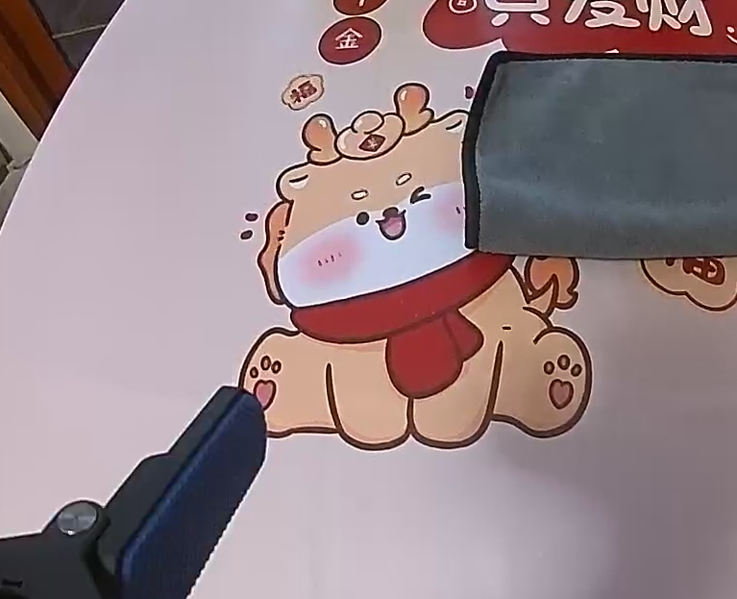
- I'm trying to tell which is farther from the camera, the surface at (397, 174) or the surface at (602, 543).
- the surface at (397, 174)
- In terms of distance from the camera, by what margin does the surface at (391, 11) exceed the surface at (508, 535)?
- 20.2 cm
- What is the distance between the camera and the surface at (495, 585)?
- 28.5 cm
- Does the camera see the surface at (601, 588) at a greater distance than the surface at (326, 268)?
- no
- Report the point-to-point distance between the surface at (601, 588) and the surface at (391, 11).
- 48.7 cm
